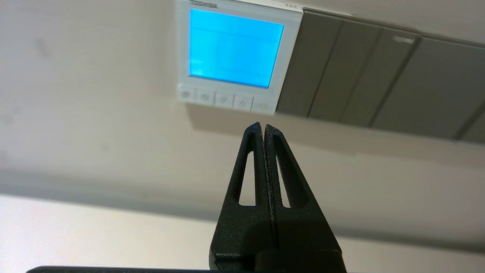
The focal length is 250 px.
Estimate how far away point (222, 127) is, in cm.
25.4
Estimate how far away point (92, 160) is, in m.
0.297
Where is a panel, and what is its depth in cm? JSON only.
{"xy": [236, 52], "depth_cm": 18.6}
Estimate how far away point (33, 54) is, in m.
0.213
